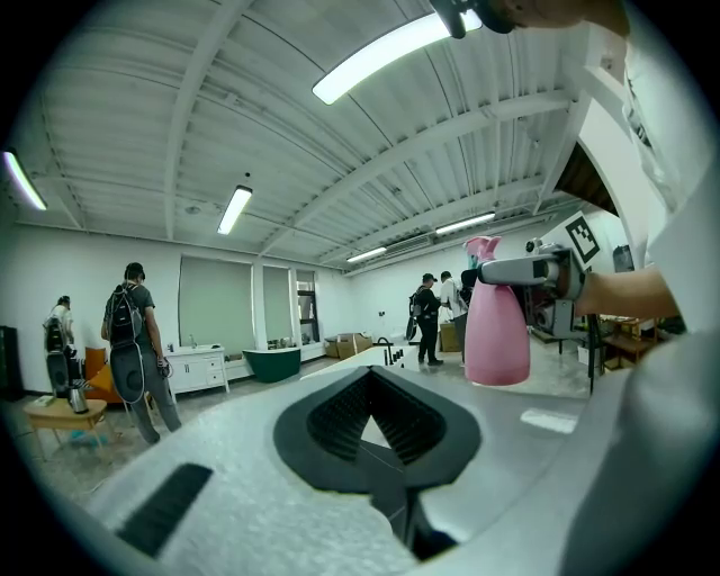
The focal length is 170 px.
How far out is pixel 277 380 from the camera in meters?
2.815

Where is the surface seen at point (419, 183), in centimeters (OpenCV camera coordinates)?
(83.4, -157.6, 233.5)

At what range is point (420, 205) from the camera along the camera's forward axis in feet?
9.674

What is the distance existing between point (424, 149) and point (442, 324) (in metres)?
3.377

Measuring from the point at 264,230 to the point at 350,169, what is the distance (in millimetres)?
2132

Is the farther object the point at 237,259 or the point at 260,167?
the point at 237,259

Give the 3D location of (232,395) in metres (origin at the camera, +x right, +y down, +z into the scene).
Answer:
(-2.179, 1.810, 2.070)

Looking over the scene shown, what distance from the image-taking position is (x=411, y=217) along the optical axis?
10.957ft

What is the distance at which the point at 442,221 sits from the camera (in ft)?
11.992

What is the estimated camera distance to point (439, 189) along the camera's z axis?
2.499 m

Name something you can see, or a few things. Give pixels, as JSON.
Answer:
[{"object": "spray bottle", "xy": [495, 327]}]

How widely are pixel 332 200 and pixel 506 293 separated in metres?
2.499

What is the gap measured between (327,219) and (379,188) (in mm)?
1178

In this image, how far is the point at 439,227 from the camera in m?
3.266

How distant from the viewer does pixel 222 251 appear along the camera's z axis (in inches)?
121.05

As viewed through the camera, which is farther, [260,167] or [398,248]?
[398,248]

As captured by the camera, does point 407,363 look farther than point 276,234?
No

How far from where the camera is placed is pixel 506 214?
3.280 meters
